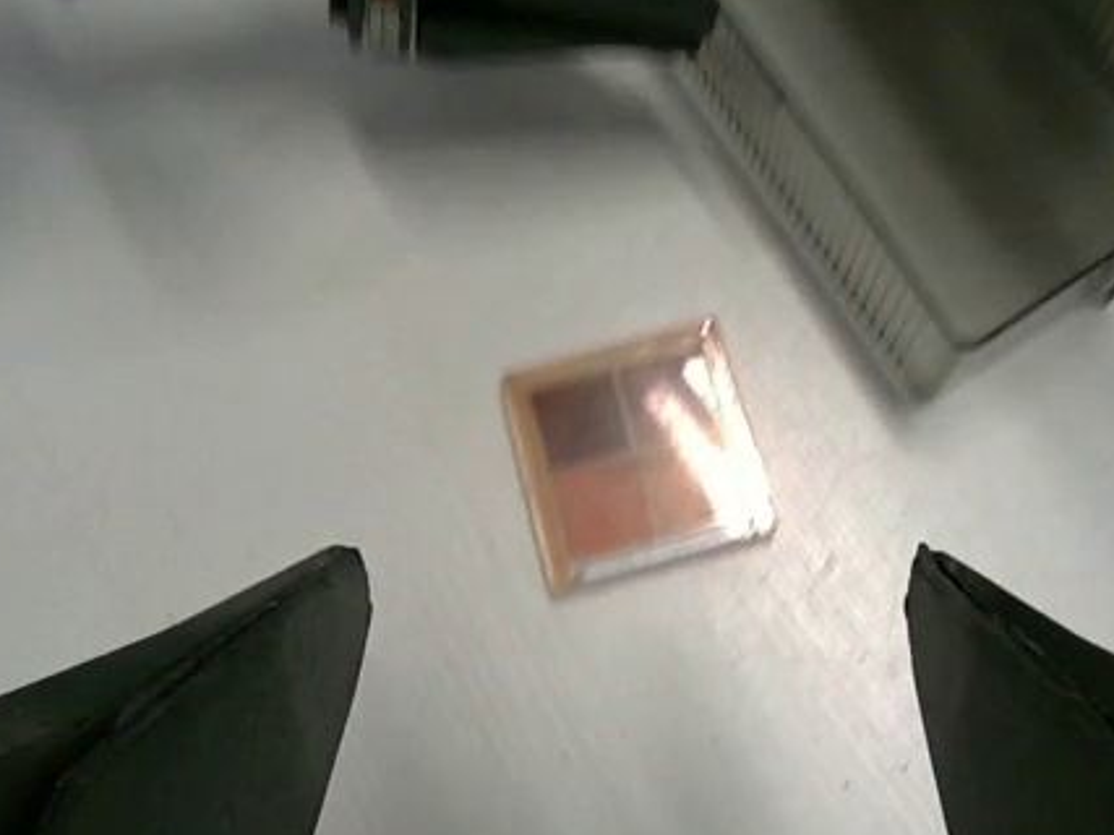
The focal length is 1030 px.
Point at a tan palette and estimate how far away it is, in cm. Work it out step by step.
Location: (640, 465)
Edge pixels: (526, 485), (748, 425)
Span in the image = √((748 - 526)² + (485 - 425)²) = 230 px
Actual span ≈ 6.8 cm
Depth = focal length × actual span / span in the image = 1030 × 6.8 / 230 = 30.5 cm
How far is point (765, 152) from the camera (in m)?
0.332
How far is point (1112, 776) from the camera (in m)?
0.082
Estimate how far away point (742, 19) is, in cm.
34.5
